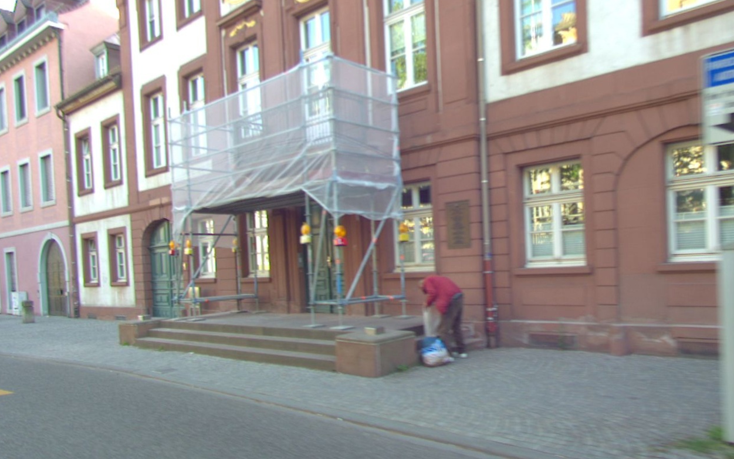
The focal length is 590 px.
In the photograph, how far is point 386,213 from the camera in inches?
420

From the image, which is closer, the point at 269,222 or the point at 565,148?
the point at 565,148

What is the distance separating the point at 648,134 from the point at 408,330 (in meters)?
4.63

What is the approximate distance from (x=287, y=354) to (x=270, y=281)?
4.83 m

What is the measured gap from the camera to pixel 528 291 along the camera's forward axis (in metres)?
9.45

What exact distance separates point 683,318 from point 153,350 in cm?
1045

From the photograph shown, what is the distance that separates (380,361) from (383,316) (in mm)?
3528

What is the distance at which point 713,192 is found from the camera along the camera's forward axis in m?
7.63

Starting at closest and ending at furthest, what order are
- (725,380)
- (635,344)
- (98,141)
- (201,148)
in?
1. (725,380)
2. (635,344)
3. (201,148)
4. (98,141)

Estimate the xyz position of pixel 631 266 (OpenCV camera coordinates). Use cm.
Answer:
(390, 52, 824)

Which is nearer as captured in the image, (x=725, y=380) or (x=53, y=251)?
(x=725, y=380)

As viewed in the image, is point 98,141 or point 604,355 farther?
point 98,141

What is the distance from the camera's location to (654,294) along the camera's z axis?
7.98 meters

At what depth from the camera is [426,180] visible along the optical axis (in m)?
10.9

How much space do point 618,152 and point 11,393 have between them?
9.49 metres

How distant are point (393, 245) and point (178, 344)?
485 centimetres

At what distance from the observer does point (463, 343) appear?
8.94 m

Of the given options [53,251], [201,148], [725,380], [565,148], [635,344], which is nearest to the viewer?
[725,380]

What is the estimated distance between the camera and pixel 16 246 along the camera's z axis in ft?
92.6

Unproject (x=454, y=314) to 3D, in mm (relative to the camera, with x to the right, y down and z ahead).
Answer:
(1337, 1252, 8744)

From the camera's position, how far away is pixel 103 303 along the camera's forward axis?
22.1 metres

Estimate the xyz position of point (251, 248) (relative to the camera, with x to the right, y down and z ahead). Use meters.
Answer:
(-2.92, 0.49, 15.49)

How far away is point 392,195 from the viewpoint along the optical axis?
1166cm
